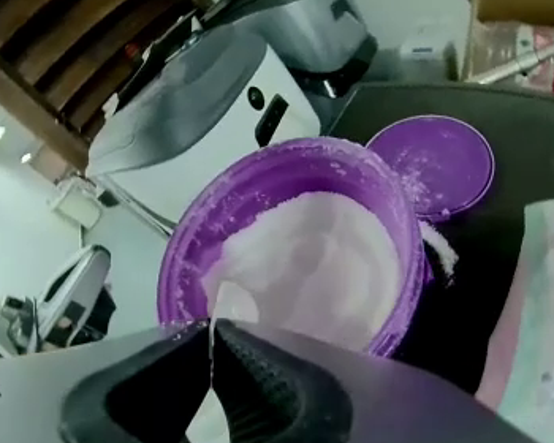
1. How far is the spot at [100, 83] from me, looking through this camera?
The camera is 1127 mm from the spot at [100, 83].
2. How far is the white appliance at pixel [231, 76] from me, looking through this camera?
The camera is 420 mm from the white appliance at pixel [231, 76].
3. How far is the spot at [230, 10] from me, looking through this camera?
The camera is 689 mm from the spot at [230, 10].
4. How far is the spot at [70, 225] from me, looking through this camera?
The camera is 2999 mm from the spot at [70, 225].
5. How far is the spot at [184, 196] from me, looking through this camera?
The camera is 471 mm from the spot at [184, 196].
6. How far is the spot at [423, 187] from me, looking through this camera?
The camera is 273 mm from the spot at [423, 187].
